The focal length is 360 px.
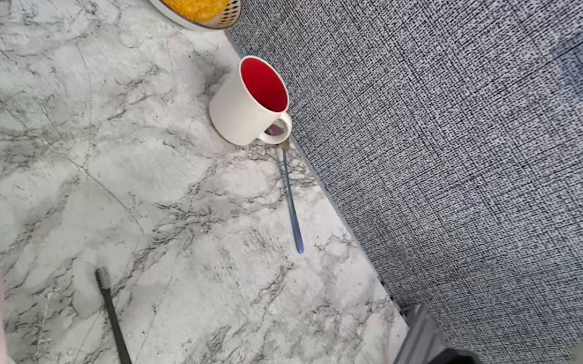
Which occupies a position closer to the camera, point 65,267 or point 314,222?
point 65,267

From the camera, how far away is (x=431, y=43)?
1.869 ft

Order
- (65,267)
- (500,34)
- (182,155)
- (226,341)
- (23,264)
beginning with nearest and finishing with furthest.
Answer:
(23,264), (65,267), (226,341), (182,155), (500,34)

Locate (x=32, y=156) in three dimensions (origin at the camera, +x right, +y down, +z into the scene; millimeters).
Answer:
(-246, -24, 305)

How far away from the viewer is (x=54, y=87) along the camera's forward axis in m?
0.352

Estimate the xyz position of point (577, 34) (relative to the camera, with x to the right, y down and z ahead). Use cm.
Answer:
(31.2, -15.2, 50.9)

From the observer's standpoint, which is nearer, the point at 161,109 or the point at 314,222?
the point at 161,109

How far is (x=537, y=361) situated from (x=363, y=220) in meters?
0.327

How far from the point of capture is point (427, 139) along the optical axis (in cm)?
60.8

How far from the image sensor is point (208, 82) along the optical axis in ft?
1.751

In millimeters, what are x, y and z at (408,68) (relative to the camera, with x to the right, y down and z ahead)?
(159, -149, 591)

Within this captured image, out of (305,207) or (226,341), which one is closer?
(226,341)

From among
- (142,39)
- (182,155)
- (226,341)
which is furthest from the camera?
(142,39)

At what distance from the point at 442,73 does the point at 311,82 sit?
0.193 meters

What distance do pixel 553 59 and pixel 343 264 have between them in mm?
341

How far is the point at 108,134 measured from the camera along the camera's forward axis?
14.77 inches

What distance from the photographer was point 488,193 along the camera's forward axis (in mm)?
596

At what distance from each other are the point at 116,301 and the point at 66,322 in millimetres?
48

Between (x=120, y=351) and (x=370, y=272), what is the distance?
428 mm

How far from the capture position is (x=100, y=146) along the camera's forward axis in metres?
0.361

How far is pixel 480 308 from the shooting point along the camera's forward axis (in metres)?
0.649

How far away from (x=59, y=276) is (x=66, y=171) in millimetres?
101

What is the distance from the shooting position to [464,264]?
2.094 ft
